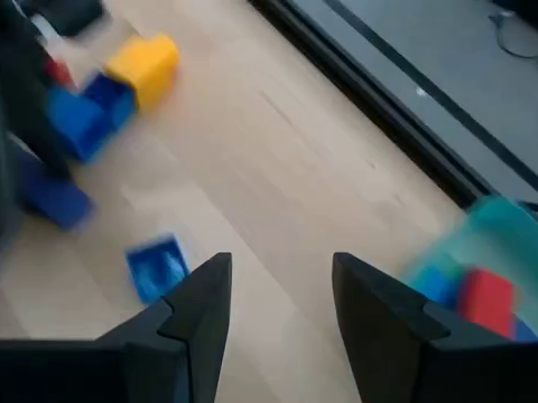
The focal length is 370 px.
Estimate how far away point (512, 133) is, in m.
1.472
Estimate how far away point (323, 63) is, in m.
0.326
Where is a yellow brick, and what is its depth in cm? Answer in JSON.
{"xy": [146, 65], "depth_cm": 26.7}
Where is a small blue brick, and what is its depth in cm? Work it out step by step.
Pixel: (157, 266)
Edge pixels: (131, 279), (184, 259)
Size in the image = √((184 - 131)² + (279 - 259)²) = 57 px
Physical size ≈ 3.2 cm
Distance = focal length × physical size / size in the image = 370 × 3.2 / 57 = 20.8 cm
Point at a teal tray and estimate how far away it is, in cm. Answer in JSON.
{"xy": [506, 228], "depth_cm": 23.1}
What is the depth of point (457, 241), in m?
0.269
